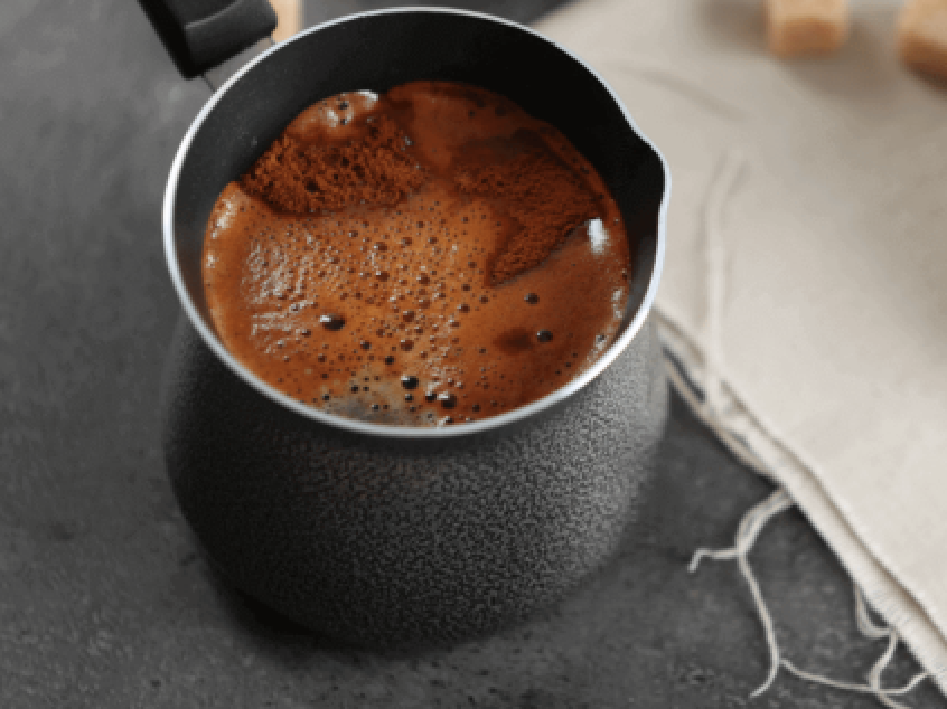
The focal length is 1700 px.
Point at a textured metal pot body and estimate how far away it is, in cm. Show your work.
Position in the image: (392, 481)
Endpoints: (397, 643), (428, 12)
Apparent span = √((428 - 397)² + (643 - 12)²) = 632 px
Physical span ≈ 10.3 cm
Distance = focal length · physical span / apparent span = 1700 · 10.3 / 632 = 27.7 cm
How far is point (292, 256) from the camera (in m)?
0.276
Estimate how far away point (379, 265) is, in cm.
27.7
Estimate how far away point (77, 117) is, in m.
0.366
